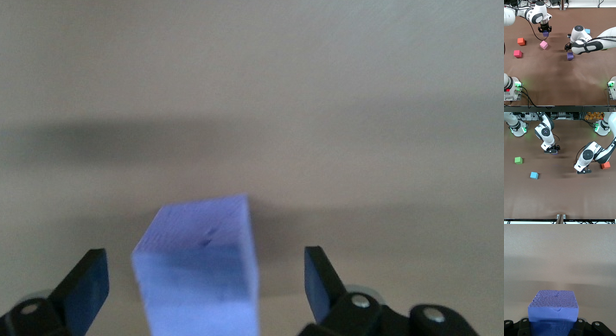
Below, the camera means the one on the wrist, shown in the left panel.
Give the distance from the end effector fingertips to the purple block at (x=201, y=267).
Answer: 0.3 inches
